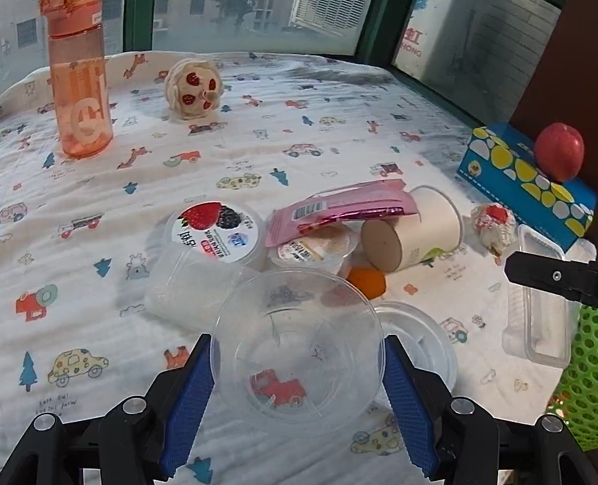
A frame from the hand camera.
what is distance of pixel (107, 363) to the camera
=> About 19.1 cm.
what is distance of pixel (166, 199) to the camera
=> About 31.1 cm.
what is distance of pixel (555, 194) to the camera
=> About 34.6 cm.
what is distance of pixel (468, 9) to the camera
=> About 79.8 cm.
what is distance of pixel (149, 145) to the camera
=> About 37.4 cm.
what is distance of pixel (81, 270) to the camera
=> About 23.6 cm.
